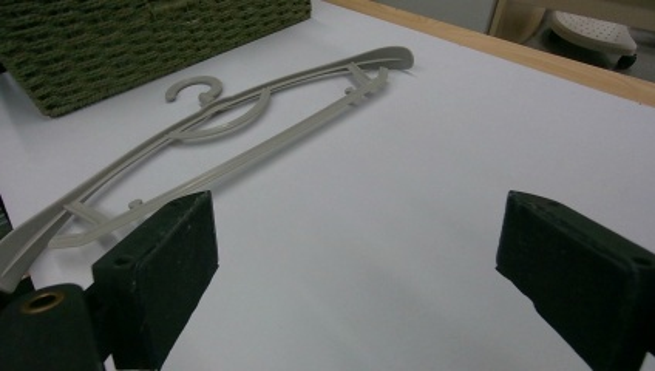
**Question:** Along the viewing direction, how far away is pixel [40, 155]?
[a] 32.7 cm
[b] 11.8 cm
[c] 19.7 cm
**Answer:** [a] 32.7 cm

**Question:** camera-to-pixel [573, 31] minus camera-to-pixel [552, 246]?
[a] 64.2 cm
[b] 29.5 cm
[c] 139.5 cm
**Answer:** [c] 139.5 cm

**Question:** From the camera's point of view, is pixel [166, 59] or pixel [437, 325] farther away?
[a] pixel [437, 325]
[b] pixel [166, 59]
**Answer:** [b] pixel [166, 59]

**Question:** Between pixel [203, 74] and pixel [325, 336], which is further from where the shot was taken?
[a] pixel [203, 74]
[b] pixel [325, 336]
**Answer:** [a] pixel [203, 74]

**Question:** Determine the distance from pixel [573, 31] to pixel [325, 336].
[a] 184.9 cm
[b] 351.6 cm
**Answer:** [a] 184.9 cm

